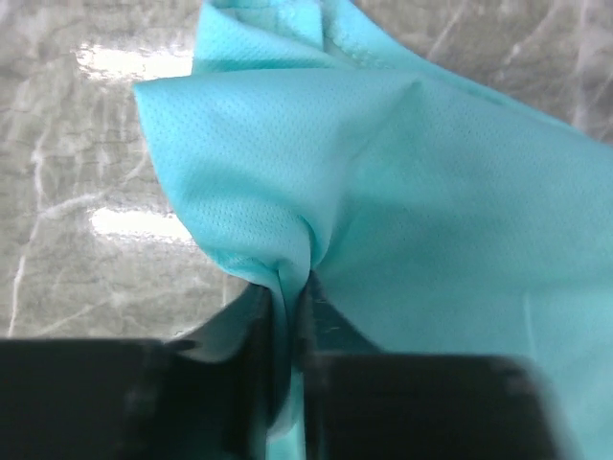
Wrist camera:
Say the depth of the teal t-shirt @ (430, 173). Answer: Approximately 0.130 meters.
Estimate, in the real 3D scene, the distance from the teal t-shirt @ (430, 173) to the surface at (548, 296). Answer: Straight line: 0.069 meters.
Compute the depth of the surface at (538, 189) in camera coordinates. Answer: It's 0.128 meters away.
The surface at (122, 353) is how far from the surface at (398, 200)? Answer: Straight line: 0.115 meters.
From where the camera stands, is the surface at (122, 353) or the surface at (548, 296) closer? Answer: Closer: the surface at (122, 353)
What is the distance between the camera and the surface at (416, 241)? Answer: Looks like 0.139 meters.
